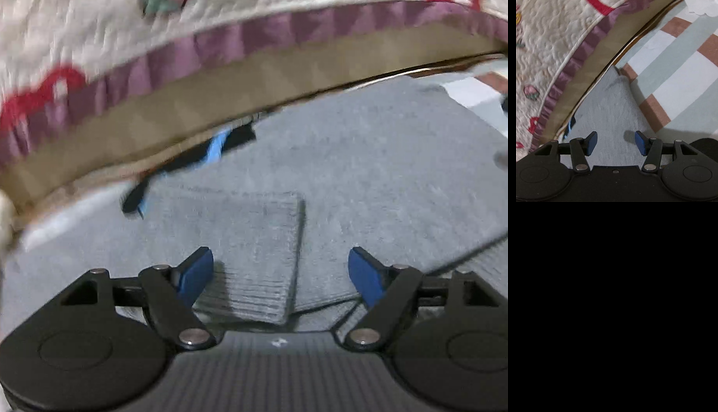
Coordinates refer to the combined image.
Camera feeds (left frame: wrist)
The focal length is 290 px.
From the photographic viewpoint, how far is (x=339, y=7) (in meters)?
0.308

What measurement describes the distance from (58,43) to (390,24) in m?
0.461

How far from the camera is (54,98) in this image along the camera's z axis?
0.959 feet

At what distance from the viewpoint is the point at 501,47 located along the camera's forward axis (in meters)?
0.366

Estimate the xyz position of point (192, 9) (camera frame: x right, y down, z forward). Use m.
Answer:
(-0.077, -0.228, 0.278)

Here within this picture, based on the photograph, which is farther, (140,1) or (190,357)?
(140,1)

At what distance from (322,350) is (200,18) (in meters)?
0.352

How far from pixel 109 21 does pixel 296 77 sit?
265 mm

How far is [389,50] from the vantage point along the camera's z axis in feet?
1.210

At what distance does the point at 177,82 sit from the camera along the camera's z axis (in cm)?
34.3

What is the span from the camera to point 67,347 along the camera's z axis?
0.170 feet

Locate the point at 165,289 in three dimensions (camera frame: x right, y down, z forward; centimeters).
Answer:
(-2.9, 2.7, 8.8)

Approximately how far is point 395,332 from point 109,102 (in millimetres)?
390

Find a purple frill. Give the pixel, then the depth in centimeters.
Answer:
[236, 42], 31.9 centimeters

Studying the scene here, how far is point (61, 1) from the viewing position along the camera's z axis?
21.7 centimetres

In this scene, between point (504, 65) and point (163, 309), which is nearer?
point (163, 309)

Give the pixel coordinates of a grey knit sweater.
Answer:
(372, 178)

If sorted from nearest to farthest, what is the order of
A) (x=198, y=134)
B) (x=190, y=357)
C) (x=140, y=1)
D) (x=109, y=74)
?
(x=190, y=357) < (x=140, y=1) < (x=109, y=74) < (x=198, y=134)

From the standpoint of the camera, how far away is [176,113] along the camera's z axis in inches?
14.71
